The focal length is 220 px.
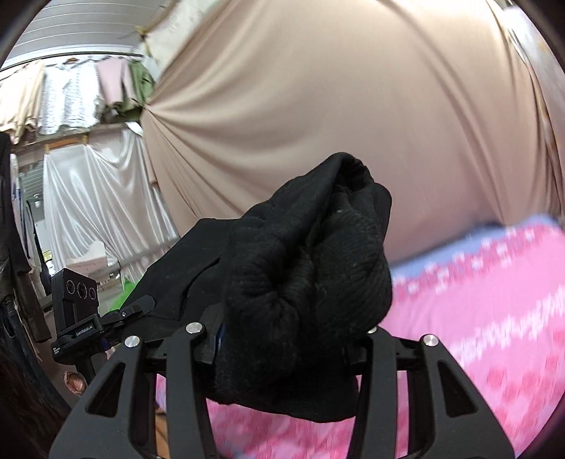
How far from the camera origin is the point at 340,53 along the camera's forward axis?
0.390 meters

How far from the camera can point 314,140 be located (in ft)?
1.719

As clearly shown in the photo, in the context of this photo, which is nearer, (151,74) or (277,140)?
(277,140)

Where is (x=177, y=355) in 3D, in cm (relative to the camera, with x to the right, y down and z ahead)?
(-3.7, 4.3, 6.1)

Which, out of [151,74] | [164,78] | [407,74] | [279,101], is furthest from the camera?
[151,74]

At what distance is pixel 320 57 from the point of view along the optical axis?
41.3 centimetres

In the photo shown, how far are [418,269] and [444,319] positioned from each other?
0.756 feet

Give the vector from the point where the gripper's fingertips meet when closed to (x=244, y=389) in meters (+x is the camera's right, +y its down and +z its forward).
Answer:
(-0.016, 0.024, -0.062)

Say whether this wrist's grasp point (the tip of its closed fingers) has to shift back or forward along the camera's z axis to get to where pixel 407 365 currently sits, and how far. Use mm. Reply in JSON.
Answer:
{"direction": "back", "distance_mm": 66}

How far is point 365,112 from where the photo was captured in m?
0.440

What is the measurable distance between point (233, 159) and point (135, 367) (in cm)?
66.5

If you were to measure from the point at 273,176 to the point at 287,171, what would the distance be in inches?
1.90

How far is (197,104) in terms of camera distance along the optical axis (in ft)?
1.997

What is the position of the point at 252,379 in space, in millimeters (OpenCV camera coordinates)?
(-11, 54, 66)

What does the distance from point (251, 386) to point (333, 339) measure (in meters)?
0.036

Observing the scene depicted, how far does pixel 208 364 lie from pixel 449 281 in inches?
20.30

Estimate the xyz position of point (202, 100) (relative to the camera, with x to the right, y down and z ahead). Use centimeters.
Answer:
(-26.3, -43.9, 59.4)

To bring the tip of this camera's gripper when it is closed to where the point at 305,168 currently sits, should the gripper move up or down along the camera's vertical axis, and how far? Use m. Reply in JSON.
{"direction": "up", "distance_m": 0.206}

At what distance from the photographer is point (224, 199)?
745mm

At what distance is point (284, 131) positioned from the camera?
544 mm

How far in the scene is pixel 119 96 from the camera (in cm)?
80.0

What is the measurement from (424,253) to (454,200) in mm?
193

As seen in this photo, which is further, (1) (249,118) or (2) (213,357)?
(1) (249,118)

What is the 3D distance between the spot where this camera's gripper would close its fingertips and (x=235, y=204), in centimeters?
63.4

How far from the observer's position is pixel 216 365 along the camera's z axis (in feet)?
0.219

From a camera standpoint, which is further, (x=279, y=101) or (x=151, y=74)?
(x=151, y=74)

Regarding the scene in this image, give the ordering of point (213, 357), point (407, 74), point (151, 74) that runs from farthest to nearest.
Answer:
point (151, 74)
point (407, 74)
point (213, 357)
